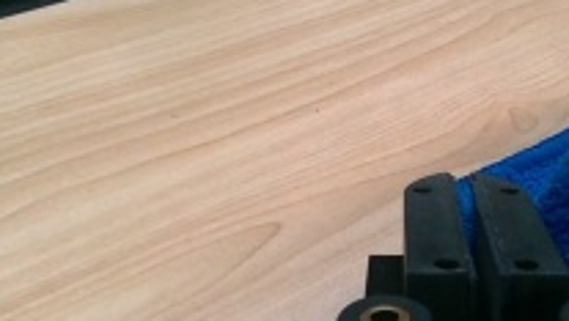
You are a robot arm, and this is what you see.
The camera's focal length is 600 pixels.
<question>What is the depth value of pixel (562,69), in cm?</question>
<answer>approx. 24.5 cm</answer>
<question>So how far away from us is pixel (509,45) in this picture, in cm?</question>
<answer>approx. 26.0 cm</answer>
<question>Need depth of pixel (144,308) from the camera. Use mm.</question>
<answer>approx. 189 mm</answer>
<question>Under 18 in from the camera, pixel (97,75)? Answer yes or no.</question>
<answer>yes</answer>
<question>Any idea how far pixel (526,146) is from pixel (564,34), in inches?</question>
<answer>approx. 3.2 in</answer>
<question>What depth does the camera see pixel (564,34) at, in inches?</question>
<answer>approx. 10.4 in</answer>
